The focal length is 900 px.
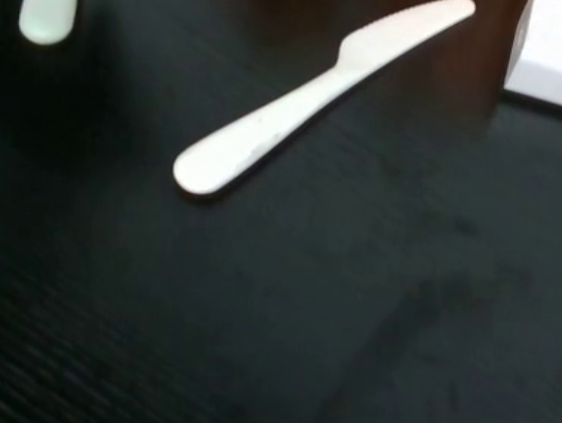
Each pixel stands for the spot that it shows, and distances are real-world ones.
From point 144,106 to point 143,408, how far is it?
0.134m

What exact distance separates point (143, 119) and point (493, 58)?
0.540ft

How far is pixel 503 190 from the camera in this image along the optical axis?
38.2 cm

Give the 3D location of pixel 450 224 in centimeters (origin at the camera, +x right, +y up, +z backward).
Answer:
(7.0, -0.5, -37.0)

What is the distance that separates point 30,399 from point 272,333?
0.088m

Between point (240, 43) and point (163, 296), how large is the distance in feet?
0.426

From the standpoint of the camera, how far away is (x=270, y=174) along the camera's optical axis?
37.4cm

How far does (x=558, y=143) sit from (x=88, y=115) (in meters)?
0.204

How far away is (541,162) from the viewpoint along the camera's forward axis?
392 mm

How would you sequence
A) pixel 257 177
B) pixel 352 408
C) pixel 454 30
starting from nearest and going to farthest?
pixel 352 408
pixel 257 177
pixel 454 30

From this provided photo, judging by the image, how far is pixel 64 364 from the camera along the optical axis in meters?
0.324

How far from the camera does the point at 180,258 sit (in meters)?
0.351

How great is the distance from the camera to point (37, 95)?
15.12 inches

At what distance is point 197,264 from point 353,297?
6.2 cm

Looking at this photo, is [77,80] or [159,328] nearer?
[159,328]

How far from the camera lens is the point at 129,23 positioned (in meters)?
0.410

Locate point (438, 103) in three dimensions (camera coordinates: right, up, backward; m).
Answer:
(0.071, 0.049, -0.404)

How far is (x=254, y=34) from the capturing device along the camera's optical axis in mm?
413

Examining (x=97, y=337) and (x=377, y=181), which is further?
(x=377, y=181)

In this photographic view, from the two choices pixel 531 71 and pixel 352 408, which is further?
pixel 531 71

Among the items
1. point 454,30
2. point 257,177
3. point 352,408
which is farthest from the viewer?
point 454,30

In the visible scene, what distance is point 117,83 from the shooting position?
391 mm

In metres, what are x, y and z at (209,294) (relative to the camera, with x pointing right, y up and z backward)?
(-0.027, -0.032, -0.344)
